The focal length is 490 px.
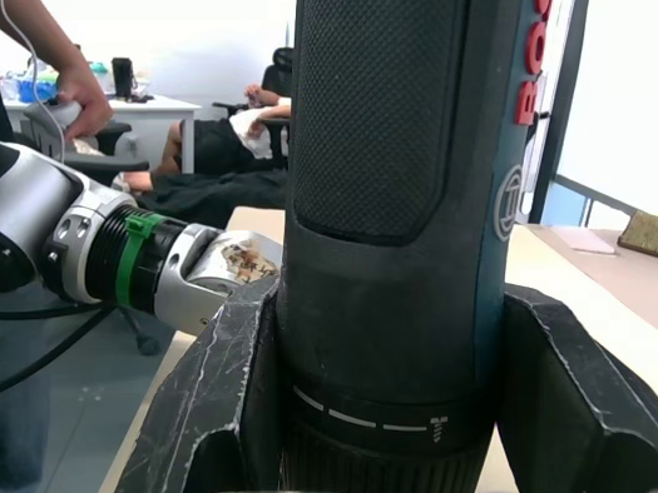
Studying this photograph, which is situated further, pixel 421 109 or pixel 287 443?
pixel 287 443

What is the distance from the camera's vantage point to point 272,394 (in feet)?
0.247

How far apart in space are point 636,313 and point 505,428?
443 mm

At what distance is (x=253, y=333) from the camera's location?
0.236 feet

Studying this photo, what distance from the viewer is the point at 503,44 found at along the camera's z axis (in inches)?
2.32

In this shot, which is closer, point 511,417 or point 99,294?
point 511,417

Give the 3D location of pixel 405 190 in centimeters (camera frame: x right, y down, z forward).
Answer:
(1.0, -0.7, 6.2)

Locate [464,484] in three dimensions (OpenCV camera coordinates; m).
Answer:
(0.023, 0.040, 0.082)

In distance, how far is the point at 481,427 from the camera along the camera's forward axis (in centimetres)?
7.8

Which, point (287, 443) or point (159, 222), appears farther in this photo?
point (159, 222)

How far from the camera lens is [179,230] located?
0.275 meters

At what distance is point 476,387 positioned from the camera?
0.074 metres

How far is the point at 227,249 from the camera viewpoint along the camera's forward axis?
0.264m

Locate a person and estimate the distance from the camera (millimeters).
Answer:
[53,35], 716 millimeters

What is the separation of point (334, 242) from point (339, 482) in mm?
40

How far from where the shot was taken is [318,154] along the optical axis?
2.60 inches

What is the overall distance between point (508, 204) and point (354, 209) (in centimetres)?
2.1

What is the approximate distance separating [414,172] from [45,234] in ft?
0.862
